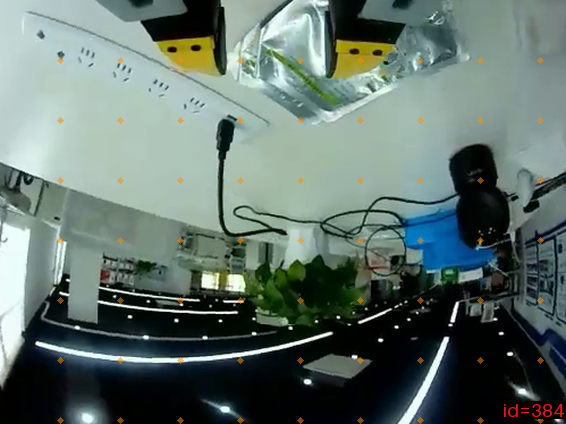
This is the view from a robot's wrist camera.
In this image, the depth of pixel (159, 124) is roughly 24.6 cm.
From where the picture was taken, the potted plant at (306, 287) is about 63.9 cm away.
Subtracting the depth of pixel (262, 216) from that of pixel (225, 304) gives 479.3 cm.
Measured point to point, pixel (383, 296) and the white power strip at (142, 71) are 656.8 cm apart.
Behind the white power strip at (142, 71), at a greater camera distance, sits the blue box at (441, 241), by 35.6 cm.
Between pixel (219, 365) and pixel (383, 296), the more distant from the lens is pixel (383, 296).
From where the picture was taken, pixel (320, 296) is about 63.7 cm away.
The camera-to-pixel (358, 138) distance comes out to 27.1 cm.
